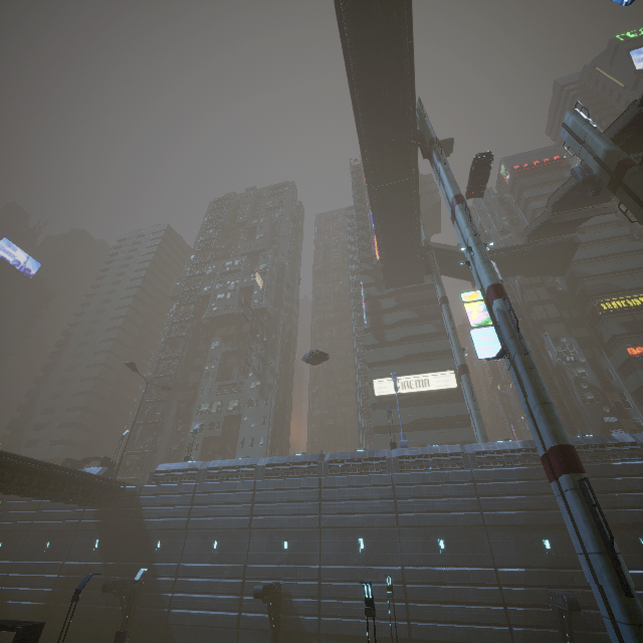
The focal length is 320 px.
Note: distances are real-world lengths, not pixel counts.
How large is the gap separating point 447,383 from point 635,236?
33645 millimetres

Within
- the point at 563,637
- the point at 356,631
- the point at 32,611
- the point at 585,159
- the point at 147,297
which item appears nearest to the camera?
the point at 563,637

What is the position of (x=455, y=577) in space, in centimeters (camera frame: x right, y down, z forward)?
(890, 1696, 2133)

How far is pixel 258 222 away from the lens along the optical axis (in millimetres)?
76062

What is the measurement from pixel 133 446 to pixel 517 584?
4923cm

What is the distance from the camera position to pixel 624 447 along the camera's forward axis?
23234 millimetres

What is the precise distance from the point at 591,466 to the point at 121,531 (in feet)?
128

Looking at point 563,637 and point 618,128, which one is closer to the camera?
point 563,637

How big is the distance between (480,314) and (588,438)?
15.7 m

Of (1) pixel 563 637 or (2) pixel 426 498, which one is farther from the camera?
(2) pixel 426 498

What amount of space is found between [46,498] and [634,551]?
42237 mm

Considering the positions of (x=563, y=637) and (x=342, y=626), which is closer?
(x=563, y=637)

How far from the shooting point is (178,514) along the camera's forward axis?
1128 inches

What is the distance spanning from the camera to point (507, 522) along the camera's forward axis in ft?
72.8

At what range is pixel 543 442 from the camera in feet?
47.8

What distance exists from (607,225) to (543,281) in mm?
12850

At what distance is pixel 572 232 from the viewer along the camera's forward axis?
39.8m

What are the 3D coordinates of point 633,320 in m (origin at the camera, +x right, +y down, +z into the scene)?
(35.87, -0.06, 36.97)

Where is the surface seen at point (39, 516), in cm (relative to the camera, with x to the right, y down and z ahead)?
(-2830, 1962, 3228)

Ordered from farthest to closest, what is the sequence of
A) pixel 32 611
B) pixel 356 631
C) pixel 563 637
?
pixel 32 611 > pixel 356 631 > pixel 563 637

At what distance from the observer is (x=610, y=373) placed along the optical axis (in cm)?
3734

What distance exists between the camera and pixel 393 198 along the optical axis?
38562 millimetres

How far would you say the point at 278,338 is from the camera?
5697cm
